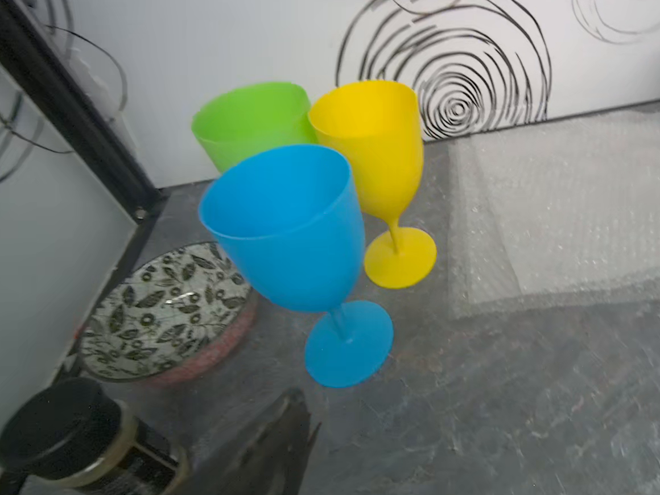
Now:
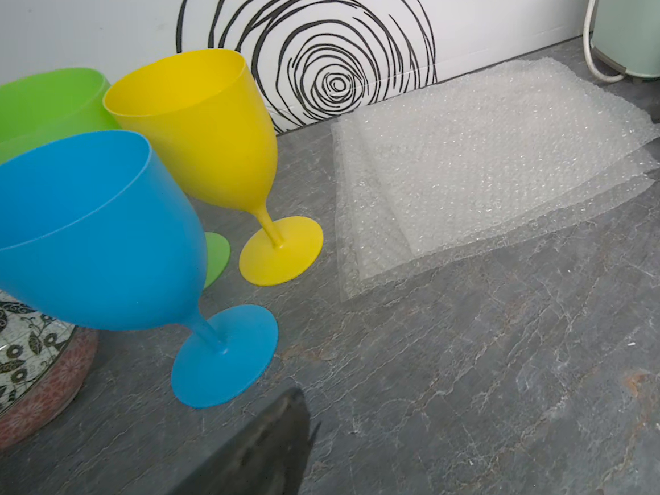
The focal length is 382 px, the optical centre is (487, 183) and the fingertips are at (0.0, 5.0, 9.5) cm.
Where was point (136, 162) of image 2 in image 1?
[339, 181]
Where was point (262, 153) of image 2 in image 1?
[412, 176]
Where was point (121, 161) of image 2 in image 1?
[328, 177]
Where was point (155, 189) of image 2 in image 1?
[348, 207]
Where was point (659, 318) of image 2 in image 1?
out of view
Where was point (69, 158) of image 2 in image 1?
[285, 164]
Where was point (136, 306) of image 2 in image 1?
[313, 294]
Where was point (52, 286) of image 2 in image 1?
[269, 272]
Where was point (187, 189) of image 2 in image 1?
[360, 204]
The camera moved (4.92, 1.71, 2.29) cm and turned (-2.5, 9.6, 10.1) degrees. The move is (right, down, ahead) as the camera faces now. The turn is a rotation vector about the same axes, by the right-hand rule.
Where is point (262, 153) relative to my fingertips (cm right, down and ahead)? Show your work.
Same point in image 1: (412, 176)
Lens distortion: small
Corrected for the turn = (412, 176) rotated by (2.5, -9.6, -10.1) degrees = (341, 178)
Parallax in x = 341 - 262 = 79 px
Pixels from centre = 341 - 487 = -146 px
Depth = (focal length * move right - pixels from centre * move ahead) / parallax = (382 * 4.92 - (-146) * 2.29) / 79 = (1879.44 - (-334.34)) / 79 = 2213.78 / 79 = 28.0 cm
Right of the camera = (x - centre x) * depth / focal length = (262 - 487) * 28.0 / 382 = -16.5 cm
Down from the camera = (y - centre y) * depth / focal length = (153 - 183) * 28.0 / 382 = -2.2 cm
Offset = (right, down, depth) - fingertips = (-16.5, -2.2, 28.0) - (0.0, 5.0, 9.5) = (-16.5, -7.2, 18.5) cm
If I closed now, would that point be between the fingertips? no
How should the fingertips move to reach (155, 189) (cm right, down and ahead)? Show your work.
Same point in image 1: (348, 207)
Lens distortion: small
Corrected for the turn = (348, 207) rotated by (2.5, -9.6, -10.1) degrees = (277, 223)
Parallax in x = 277 - 155 = 122 px
Pixels from centre = 277 - 487 = -210 px
Depth = (focal length * move right - pixels from centre * move ahead) / parallax = (382 * 4.92 - (-210) * 2.29) / 122 = (1879.44 - (-480.9)) / 122 = 2360.34 / 122 = 19.3 cm
Right of the camera = (x - centre x) * depth / focal length = (155 - 487) * 19.3 / 382 = -16.8 cm
Down from the camera = (y - centre y) * depth / focal length = (189 - 183) * 19.3 / 382 = 0.3 cm
Offset = (right, down, depth) - fingertips = (-16.8, 0.3, 19.3) - (0.0, 5.0, 9.5) = (-16.8, -4.7, 9.8) cm
If I closed now, would that point be between the fingertips? no
